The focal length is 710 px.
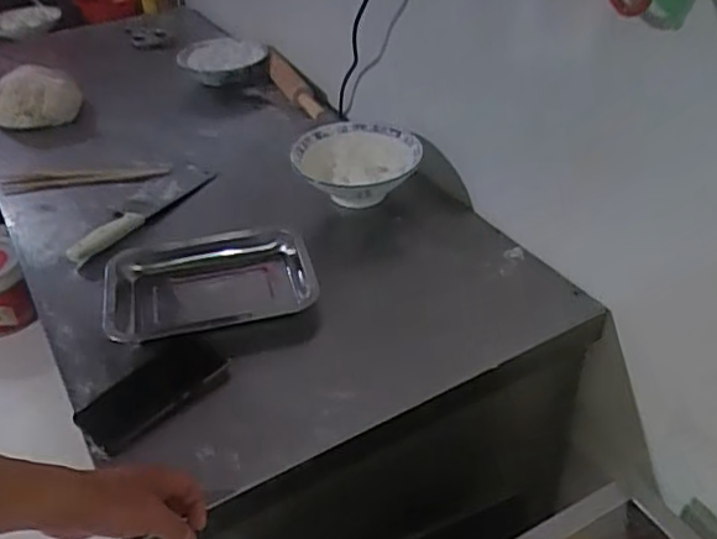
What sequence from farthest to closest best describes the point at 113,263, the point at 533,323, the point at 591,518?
1. the point at 533,323
2. the point at 113,263
3. the point at 591,518

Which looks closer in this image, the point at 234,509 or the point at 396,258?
the point at 234,509

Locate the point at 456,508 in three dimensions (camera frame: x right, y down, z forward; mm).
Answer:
(119, 290, 859)

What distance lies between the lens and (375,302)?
1.00m

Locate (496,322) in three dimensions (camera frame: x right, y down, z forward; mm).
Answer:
(197, 75, 1013)

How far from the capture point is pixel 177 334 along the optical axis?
815 millimetres

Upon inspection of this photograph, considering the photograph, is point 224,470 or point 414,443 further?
point 414,443

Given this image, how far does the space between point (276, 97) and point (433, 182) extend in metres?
0.36

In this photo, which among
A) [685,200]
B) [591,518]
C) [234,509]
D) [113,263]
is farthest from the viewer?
[685,200]

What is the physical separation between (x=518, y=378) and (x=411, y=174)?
323 mm

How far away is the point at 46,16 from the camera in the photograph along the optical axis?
1.51 m

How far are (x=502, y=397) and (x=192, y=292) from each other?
1.366ft

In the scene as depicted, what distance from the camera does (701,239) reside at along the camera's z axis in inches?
67.02

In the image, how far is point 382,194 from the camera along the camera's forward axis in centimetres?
100.5

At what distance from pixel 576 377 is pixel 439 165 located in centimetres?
34.5

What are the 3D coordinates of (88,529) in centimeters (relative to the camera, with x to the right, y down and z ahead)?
(-21.1, 20.3, 55.2)

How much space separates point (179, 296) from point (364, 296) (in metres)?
0.25

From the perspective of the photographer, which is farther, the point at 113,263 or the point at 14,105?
the point at 14,105

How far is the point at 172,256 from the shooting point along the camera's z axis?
35.54 inches

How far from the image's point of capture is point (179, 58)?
1.17 meters

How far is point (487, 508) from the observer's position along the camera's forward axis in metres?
0.88

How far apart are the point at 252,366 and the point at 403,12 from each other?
0.63 m

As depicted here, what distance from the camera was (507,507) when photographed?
0.89 meters
